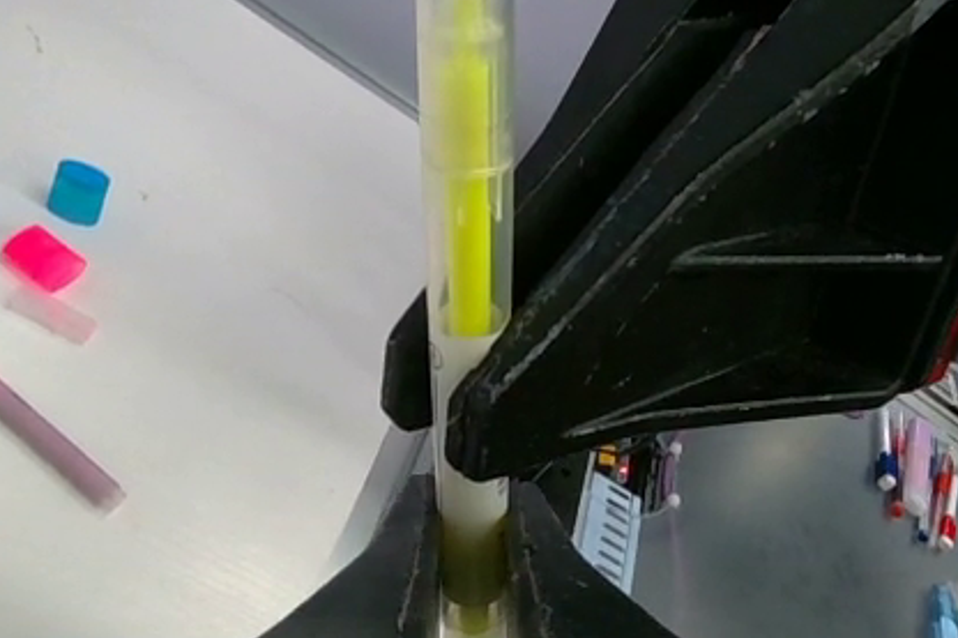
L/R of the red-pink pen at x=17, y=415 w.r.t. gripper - Left
